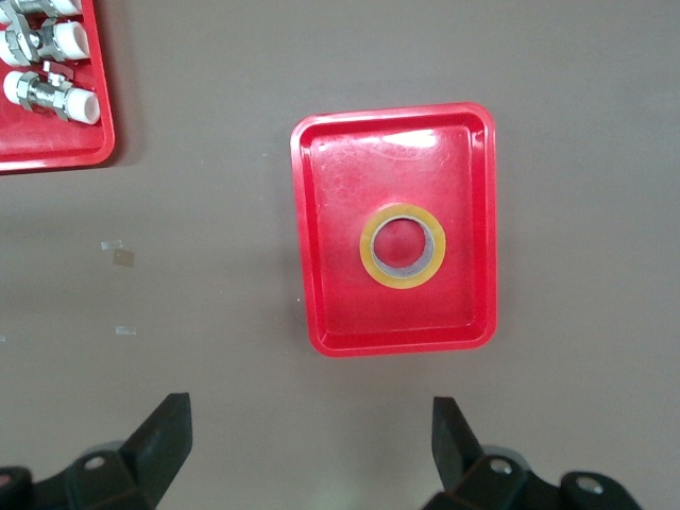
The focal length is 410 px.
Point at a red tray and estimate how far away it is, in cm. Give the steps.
Position in the image: (362, 164)
Edge pixels: (390, 109), (409, 352)
Span in pixels = sqrt((409 - 390)^2 + (352 - 109)^2) = 244 px
Real span: about 33.0 cm
Distance = focal length * real span / span in pixels = 410 * 33.0 / 244 = 55.5 cm
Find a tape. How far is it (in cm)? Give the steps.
Position in the image: (414, 275)
Edge pixels: (372, 276), (432, 216)
Span in pixels = sqrt((432 - 372)^2 + (276 - 216)^2) = 85 px
Real span: about 11.1 cm
Distance = focal length * real span / span in pixels = 410 * 11.1 / 85 = 53.5 cm
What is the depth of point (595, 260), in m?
0.580
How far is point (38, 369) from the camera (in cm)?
63.5
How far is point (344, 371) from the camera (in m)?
0.622
